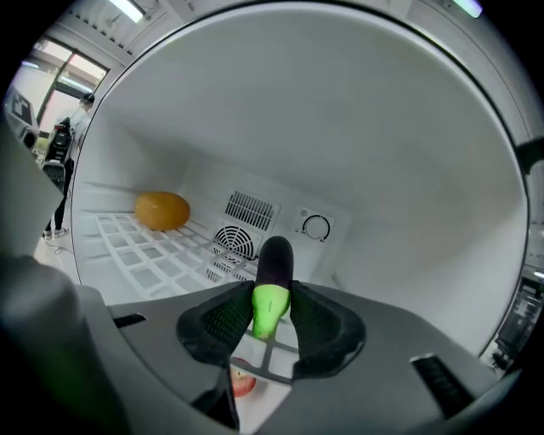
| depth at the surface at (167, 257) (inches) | 4.9 |
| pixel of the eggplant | (274, 269) |
